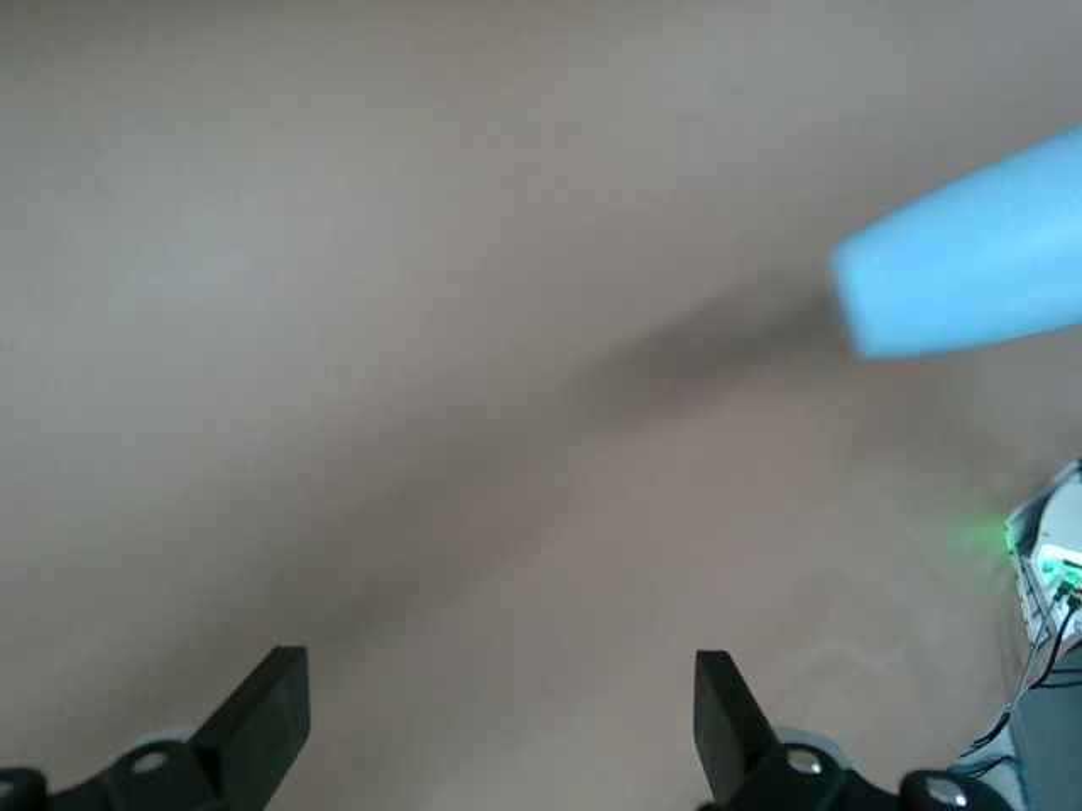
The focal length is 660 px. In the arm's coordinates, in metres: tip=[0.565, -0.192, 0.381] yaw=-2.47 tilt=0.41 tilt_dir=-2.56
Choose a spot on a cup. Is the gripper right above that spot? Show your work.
Cup: pixel (964, 271)
Going straight down, the gripper lands at: (336, 441)
Offset right in the picture ≈ 0.235 m
Offset up in the picture ≈ 0.104 m
Picture right, in the arm's axes = (cos(yaw), sin(yaw)) = (cos(-2.47), sin(-2.47)) = (-0.783, -0.622)
Picture up, in the arm's axes = (-sin(yaw), cos(yaw)) = (0.622, -0.783)
Move = offset right · picture right + offset up · picture up = 0.235 · (-0.783, -0.622) + 0.104 · (0.622, -0.783) = (-0.119, -0.228) m
New position = tip + move = (0.565, -0.192) + (-0.119, -0.228) = (0.446, -0.420) m
Distance to move = √((-0.119)² + (-0.228)²) = 0.257 m
Lined up (within 0.02 m)? 0.257 ≥ 0.02, so no
